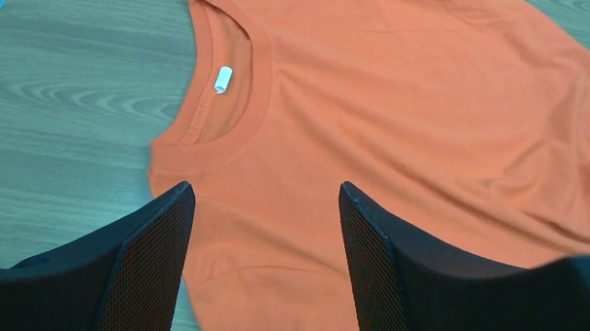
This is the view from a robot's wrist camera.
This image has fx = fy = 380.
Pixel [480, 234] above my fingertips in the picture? No.
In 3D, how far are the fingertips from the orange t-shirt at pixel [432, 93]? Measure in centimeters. I'd put it at 30.8 centimetres.
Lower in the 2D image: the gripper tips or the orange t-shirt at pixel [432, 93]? In the 2D image, the gripper tips appear lower than the orange t-shirt at pixel [432, 93].
